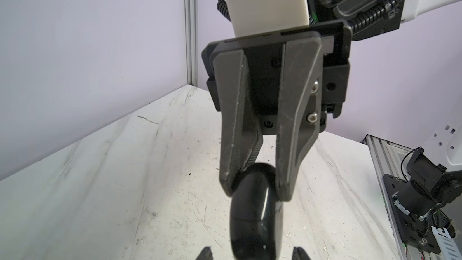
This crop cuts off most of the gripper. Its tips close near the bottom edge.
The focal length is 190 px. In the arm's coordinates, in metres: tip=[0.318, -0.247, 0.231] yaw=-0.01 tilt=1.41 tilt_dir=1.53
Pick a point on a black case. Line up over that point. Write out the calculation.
Black case: pixel (254, 227)
Where the gripper would land: (255, 257)
Error right in the picture ≈ -0.005 m
Error up in the picture ≈ -0.003 m
Picture right, in the arm's axes = (cos(yaw), sin(yaw)) = (cos(-0.01), sin(-0.01)) = (1.000, -0.010)
Picture up, in the arm's axes = (-sin(yaw), cos(yaw)) = (0.010, 1.000)
Move = error right × picture right + error up × picture up = -0.005 × (1.000, -0.010) + (-0.003) × (0.010, 1.000) = (-0.005, -0.003) m
Target = tip + move = (0.318, -0.247) + (-0.005, -0.003) = (0.313, -0.250) m
Distance to move = √((-0.005)² + (-0.003)²) = 0.006 m
Lined up before the move (within 0.02 m)? 0.006 < 0.02, so yes
